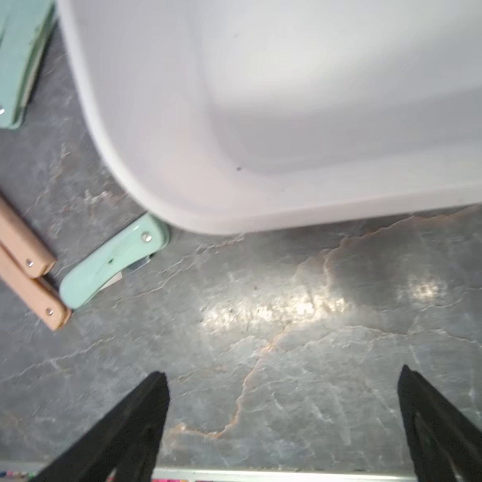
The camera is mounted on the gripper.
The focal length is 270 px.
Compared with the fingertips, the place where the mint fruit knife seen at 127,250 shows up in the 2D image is higher.
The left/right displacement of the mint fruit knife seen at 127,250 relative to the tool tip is 10 centimetres left.
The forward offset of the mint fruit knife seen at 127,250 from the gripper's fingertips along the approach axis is 9 centimetres.
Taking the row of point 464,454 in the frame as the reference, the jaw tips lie above it.
